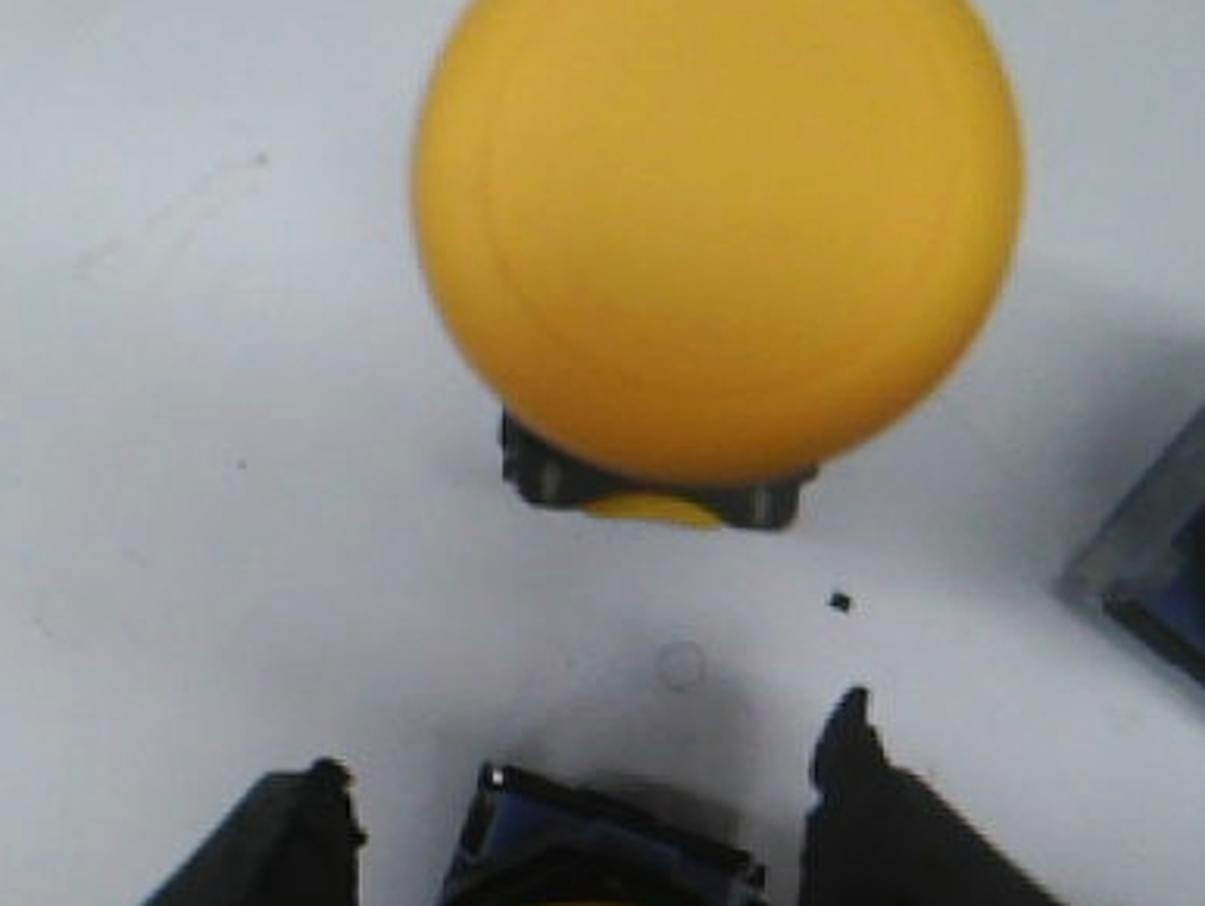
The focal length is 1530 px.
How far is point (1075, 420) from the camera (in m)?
0.17
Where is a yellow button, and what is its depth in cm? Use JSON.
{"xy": [719, 170], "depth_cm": 9.5}
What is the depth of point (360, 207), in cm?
17.1
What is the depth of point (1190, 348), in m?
0.17
